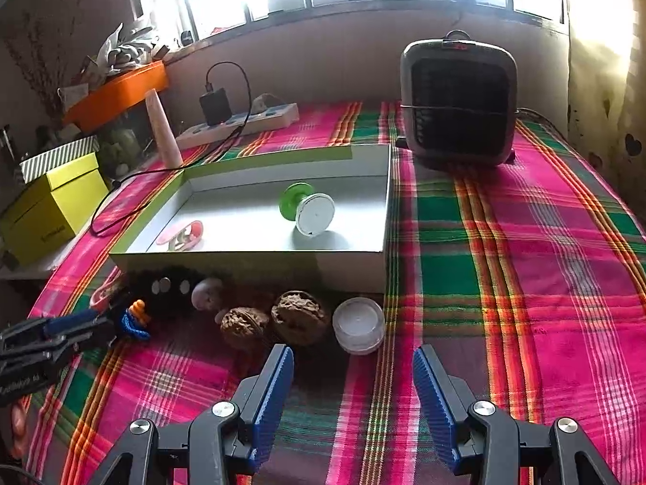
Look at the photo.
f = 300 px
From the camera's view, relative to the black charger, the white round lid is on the right.
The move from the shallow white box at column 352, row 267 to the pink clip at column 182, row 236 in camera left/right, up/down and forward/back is 5.8 in left, 1.2 in up and 2.4 in forward.
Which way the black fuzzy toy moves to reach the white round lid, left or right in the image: right.
